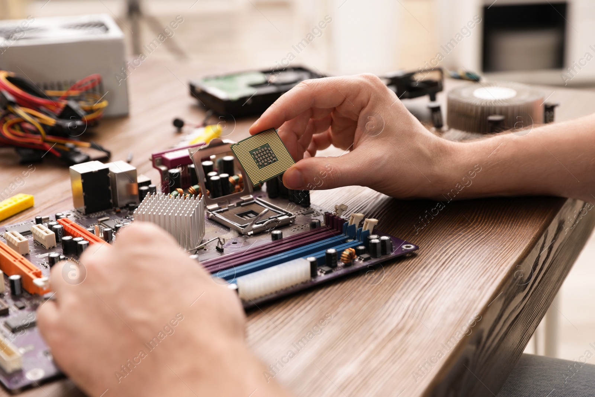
The Euclidean distance from the blue ram slot at pixel column 295, row 254 to pixel column 99, row 207 measures 177 mm.
The camera sees the blue ram slot at pixel column 295, row 254 at a depth of 637 mm.
The cpu socket at pixel column 240, row 201 has a depth from the camera of 731 mm.
Of pixel column 301, row 291 and pixel column 133, row 321, the one with the larger depth is pixel column 301, row 291.
The cpu processor chip at pixel column 263, row 156 lies at roughly 700 mm from the camera.
The camera is separated from pixel column 99, row 207 by 711 mm.
Relative to the camera, pixel column 266, row 260 sits at a depth of 629 mm.
